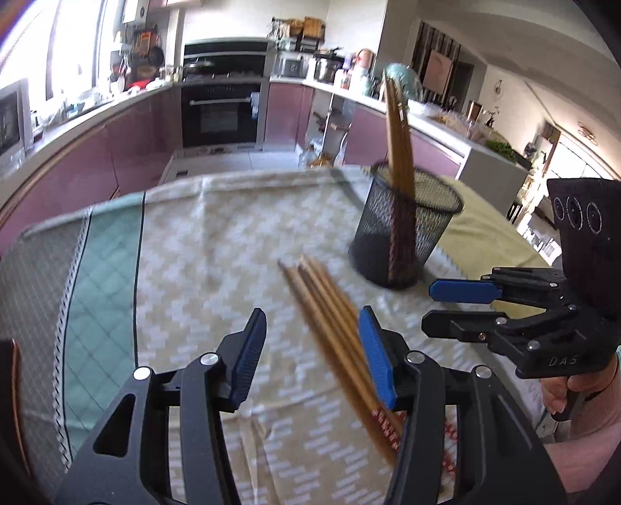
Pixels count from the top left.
i need the depth for the surface at column 377, row 210
(in inches) Format: JSON
=> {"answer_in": 7.6}
Work out how far the patterned cloth at column 217, row 248 is from the camera's viewpoint. (in inches) Format: JSON
=> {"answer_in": 8.8}
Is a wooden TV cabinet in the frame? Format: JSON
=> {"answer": false}
Distance, the surface at column 418, row 242 to the surface at column 320, row 262? (in inches) Format: JSON
=> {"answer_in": 3.8}
